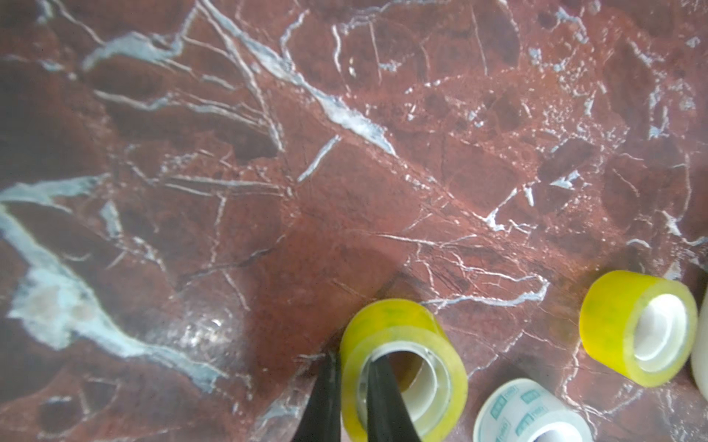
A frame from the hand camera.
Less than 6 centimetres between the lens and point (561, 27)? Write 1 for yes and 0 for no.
0
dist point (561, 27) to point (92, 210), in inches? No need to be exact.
8 inches.
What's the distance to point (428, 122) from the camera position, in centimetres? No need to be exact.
10 centimetres.
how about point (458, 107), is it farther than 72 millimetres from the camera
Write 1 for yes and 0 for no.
1
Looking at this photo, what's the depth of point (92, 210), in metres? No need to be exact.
0.08 metres.
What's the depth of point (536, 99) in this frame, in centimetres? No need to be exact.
11 centimetres.
